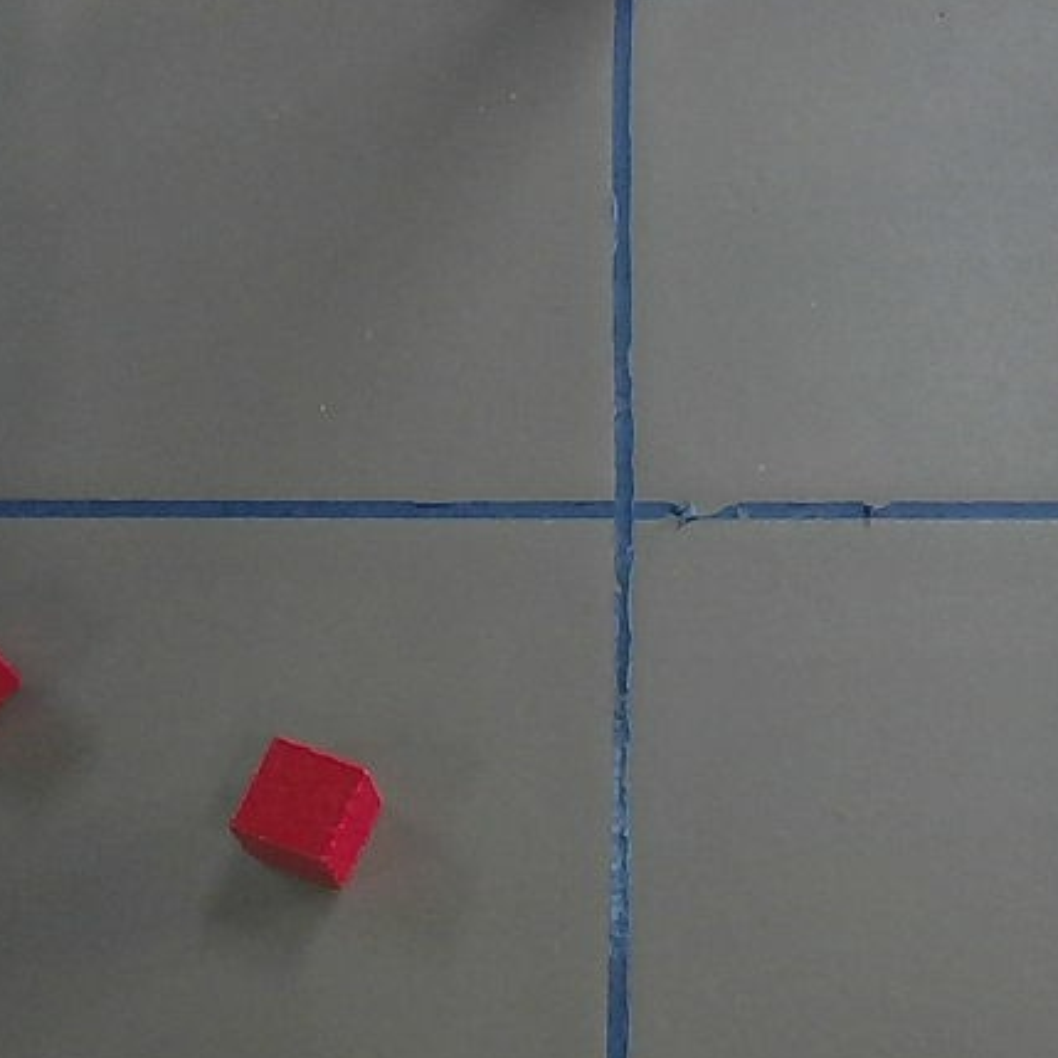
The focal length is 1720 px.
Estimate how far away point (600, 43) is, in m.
1.002
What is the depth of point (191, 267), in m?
0.948
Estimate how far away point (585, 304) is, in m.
0.943
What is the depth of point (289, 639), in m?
0.869
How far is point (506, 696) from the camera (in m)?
0.860
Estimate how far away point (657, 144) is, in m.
0.979
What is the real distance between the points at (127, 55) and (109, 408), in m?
0.232
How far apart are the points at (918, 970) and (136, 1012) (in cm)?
36.7
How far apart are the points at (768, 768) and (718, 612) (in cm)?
8.6
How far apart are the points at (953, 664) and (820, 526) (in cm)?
10.1
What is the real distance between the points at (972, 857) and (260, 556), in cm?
39.2
